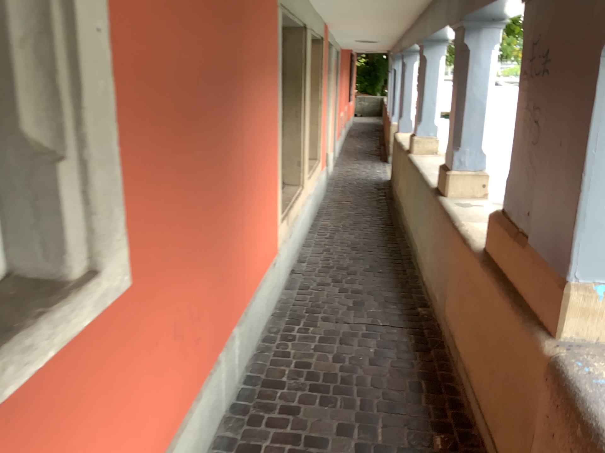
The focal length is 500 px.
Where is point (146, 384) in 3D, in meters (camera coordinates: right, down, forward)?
(-0.43, 0.45, 1.41)

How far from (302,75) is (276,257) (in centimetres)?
209

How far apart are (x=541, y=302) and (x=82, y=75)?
1.50 metres

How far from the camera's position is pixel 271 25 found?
109 inches

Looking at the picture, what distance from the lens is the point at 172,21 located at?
1.44 meters

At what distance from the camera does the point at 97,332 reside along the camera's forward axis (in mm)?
1150

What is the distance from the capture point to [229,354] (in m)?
2.27

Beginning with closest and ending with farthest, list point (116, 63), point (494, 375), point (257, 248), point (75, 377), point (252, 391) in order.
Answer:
point (75, 377)
point (116, 63)
point (494, 375)
point (252, 391)
point (257, 248)

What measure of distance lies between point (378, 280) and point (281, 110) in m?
1.52

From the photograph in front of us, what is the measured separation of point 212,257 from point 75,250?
35.6 inches

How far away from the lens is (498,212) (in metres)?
2.25

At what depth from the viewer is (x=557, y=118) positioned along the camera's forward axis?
1.57 metres

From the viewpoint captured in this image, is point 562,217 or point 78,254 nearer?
point 78,254

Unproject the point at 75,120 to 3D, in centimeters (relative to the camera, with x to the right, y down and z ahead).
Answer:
(-46, -22, 105)

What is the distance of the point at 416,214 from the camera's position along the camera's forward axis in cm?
426

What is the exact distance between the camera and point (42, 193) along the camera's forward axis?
100 cm

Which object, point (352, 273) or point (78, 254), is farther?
point (352, 273)

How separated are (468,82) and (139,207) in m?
2.51

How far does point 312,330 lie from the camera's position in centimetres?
304

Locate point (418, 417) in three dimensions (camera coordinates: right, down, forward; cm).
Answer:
(54, 85, 223)

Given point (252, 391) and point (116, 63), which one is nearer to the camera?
point (116, 63)

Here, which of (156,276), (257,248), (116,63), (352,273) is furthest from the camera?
(352,273)

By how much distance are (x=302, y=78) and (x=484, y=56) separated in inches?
80.1
